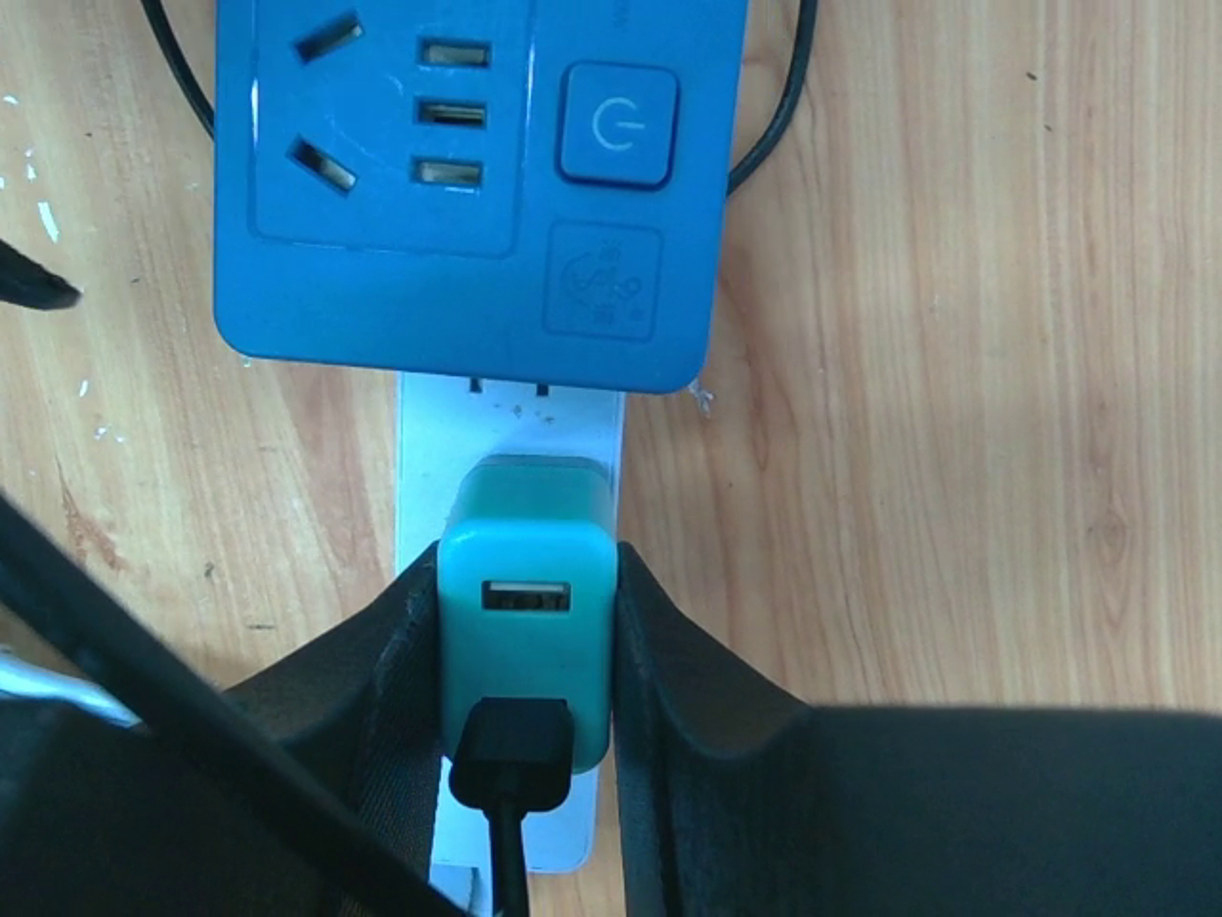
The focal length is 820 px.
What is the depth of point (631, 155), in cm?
9.0
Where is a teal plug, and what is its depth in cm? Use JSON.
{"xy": [527, 554], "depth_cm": 11.5}
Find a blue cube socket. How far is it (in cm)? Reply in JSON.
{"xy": [472, 172], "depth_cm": 9.3}
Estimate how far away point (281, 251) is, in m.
0.094
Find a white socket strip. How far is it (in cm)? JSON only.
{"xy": [508, 430], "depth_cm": 14.9}
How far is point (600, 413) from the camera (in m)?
0.146
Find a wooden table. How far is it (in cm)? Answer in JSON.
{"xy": [1007, 383], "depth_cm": 18.1}
